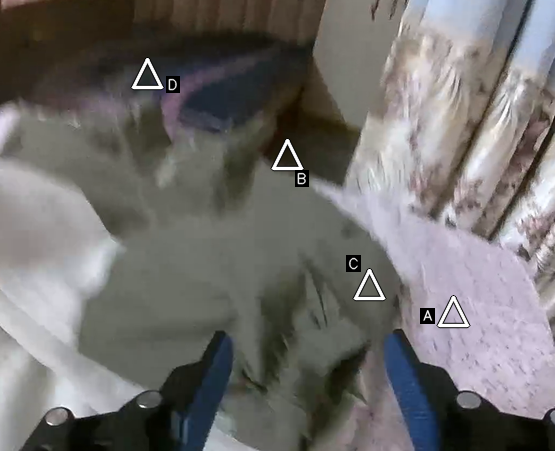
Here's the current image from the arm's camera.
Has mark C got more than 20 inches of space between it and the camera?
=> no
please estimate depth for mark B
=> 80.8 inches
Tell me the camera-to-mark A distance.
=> 11.0 inches
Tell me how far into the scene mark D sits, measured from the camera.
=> 52.9 inches
